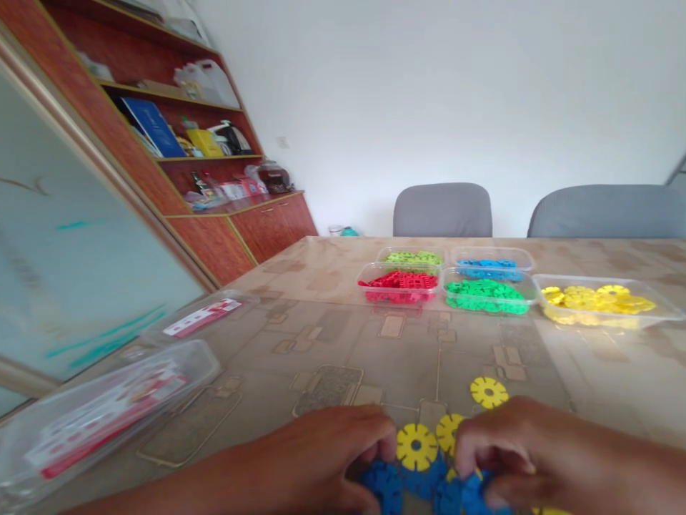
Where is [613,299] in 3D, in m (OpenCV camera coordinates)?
(0.414, 0.088, 0.262)

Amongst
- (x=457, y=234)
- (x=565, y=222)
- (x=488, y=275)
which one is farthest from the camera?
(x=457, y=234)

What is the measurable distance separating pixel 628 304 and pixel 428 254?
35.3 cm

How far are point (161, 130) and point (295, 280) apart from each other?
4.441ft

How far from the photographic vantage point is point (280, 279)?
0.605 meters

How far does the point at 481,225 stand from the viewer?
2.690 ft

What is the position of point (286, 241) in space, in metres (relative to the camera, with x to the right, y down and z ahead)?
(-0.370, -0.154, 1.713)

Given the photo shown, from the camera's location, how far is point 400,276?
1.374 ft

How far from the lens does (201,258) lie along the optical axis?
5.721 ft

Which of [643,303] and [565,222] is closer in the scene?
[643,303]

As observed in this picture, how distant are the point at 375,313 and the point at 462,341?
0.160 metres

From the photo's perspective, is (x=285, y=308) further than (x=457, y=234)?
No

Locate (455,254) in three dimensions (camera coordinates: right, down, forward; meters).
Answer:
(0.260, -0.008, 0.478)

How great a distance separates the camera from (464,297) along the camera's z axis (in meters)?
0.358

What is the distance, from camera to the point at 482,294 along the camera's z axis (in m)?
0.353

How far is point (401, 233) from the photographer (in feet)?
3.250

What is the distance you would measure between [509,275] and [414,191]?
634mm

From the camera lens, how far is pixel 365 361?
0.322 m

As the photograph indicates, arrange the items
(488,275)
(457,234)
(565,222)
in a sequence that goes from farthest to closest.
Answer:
(457,234)
(565,222)
(488,275)

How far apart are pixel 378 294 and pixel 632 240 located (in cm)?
73.2

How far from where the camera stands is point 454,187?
829mm

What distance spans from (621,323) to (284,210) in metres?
1.826

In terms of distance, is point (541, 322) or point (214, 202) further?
point (214, 202)
